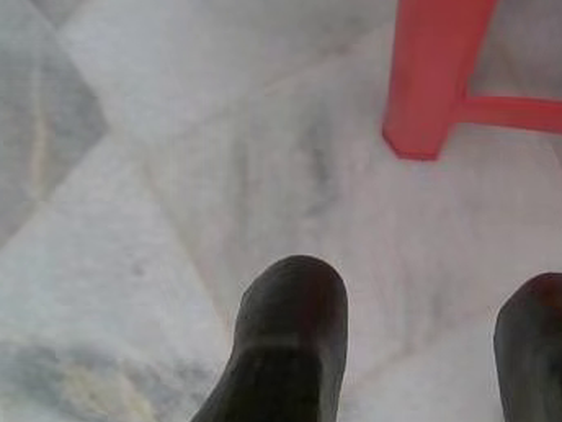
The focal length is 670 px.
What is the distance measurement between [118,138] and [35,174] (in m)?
0.100

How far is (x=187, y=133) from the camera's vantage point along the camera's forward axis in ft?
2.406

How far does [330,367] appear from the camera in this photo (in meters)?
0.081

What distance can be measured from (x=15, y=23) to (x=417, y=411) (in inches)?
24.15

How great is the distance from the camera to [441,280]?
2.102 feet

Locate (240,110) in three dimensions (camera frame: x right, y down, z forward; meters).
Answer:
(-0.040, -0.104, 0.724)

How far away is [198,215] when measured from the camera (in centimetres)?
71.2

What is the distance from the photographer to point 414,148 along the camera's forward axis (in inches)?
25.25

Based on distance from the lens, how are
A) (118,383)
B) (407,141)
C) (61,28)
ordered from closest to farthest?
(407,141) → (118,383) → (61,28)

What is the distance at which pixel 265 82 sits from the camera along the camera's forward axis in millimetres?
725

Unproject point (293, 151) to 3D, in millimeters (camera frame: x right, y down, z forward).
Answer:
(14, -61, 702)

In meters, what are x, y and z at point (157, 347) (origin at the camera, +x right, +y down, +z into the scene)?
(-0.125, 0.140, 0.693)

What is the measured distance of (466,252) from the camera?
25.23 inches

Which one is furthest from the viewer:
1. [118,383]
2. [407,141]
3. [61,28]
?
[61,28]

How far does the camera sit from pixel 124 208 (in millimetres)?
733

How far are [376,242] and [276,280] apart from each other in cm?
57.3

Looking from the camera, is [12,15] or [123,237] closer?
[123,237]

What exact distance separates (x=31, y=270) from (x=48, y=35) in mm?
263

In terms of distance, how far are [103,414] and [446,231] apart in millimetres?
395

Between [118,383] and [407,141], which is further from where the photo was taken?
[118,383]

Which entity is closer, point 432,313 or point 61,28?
point 432,313

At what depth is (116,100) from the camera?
0.761 metres

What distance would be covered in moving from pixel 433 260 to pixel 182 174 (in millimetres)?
278
